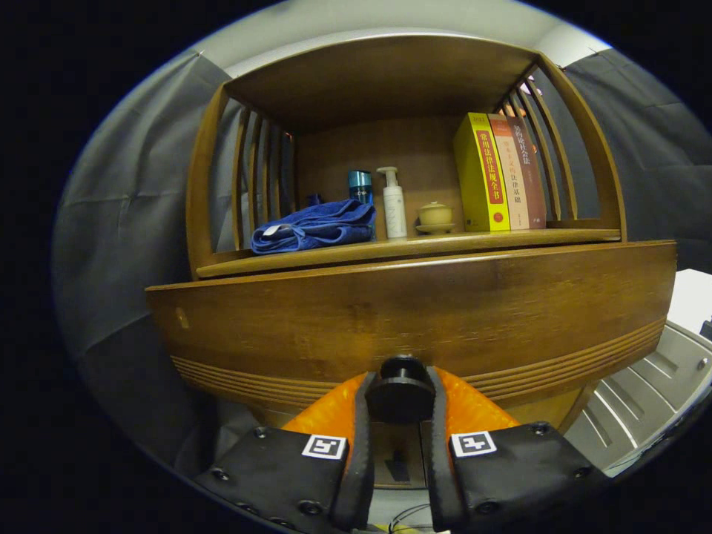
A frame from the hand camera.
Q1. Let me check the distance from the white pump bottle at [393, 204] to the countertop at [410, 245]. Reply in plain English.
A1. It's about 32.2 centimeters.

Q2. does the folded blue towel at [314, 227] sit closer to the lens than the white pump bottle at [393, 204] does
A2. Yes.

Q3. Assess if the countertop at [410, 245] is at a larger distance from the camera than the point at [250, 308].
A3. Yes.

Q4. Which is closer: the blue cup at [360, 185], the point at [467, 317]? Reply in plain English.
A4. The point at [467, 317] is nearer.

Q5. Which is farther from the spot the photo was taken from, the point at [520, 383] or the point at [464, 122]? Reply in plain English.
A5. The point at [464, 122] is the more distant one.

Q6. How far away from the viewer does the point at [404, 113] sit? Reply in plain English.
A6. I'd estimate 49.9 centimeters.

